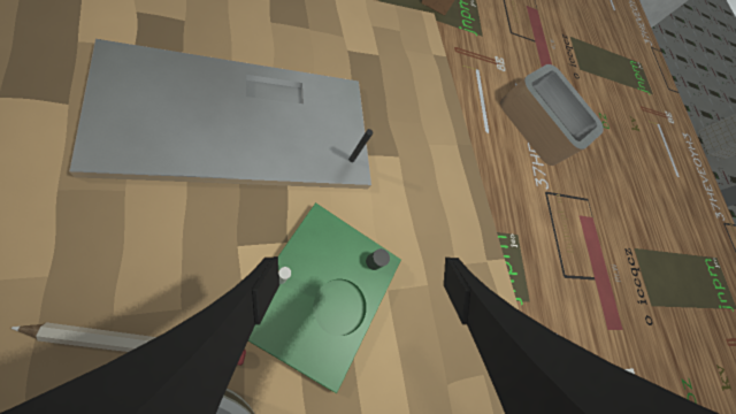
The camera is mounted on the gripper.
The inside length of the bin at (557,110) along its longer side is 0.079 m.
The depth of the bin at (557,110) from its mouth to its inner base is 0.029 m.
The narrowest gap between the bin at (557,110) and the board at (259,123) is 0.176 m.
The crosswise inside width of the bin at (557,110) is 0.052 m.
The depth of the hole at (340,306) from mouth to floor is 0.004 m.
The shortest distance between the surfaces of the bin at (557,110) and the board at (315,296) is 0.224 m.
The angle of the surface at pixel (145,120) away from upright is 90 degrees.
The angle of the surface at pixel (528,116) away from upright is 0 degrees.
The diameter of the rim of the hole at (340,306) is 0.038 m.
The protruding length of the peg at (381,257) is 0.015 m.
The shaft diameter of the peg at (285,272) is 0.007 m.
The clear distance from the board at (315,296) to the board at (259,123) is 0.017 m.
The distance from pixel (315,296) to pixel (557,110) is 0.354 m.
